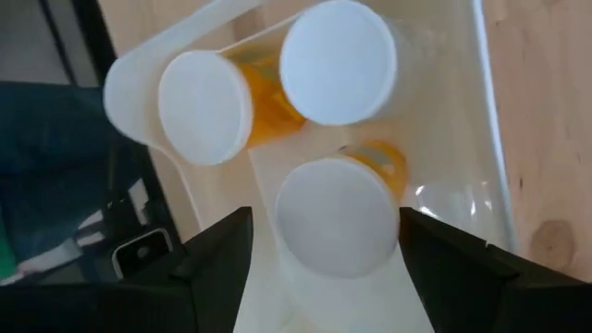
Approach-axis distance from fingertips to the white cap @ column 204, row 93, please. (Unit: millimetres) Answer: ~24 millimetres.
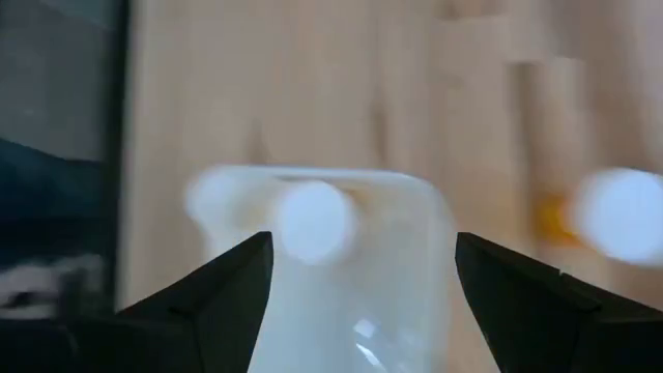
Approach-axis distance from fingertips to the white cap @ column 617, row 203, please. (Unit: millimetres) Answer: ~54 millimetres.
